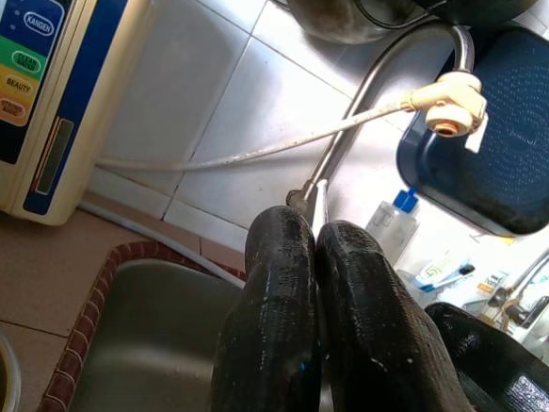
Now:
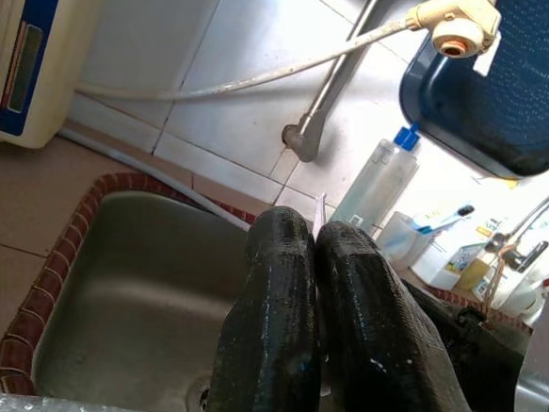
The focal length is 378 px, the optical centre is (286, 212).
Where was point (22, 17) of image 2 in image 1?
[56, 113]
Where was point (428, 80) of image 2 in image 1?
[423, 147]
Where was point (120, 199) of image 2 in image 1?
[132, 268]
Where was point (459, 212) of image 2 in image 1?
[460, 271]
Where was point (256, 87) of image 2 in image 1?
[262, 157]
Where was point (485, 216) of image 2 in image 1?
[486, 273]
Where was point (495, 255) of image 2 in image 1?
[499, 309]
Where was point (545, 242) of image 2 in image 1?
[547, 297]
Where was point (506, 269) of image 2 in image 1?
[510, 324]
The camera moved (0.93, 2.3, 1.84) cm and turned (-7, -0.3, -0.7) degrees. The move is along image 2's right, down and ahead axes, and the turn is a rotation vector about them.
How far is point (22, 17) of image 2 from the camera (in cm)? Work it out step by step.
Match in image 1: (56, 113)
Lens distortion: small
Without the rotation = (56, 113) rotated by (7, 0.3, 0.7) degrees = (51, 59)
Disparity in y = 59 - 17 = 42 px
Pixels from centre = 59 - 212 = -153 px
Depth = (focal length * move down - pixels from centre * move ahead) / disparity = (378 * 2.3 - (-153) * 1.84) / 42 = (869.4 - (-281.52)) / 42 = 1150.92 / 42 = 27.4 cm
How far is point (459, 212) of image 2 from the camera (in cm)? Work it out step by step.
Match in image 1: (460, 271)
Lens distortion: small
Without the rotation = (460, 271) rotated by (7, 0.3, 0.7) degrees = (460, 227)
Disparity in y = 227 - 212 = 15 px
Pixels from centre = 227 - 212 = 15 px
Depth = (focal length * move down - pixels from centre * move ahead) / disparity = (378 * 2.3 - 15 * 1.84) / 15 = (869.4 - 27.6) / 15 = 841.8 / 15 = 56.1 cm
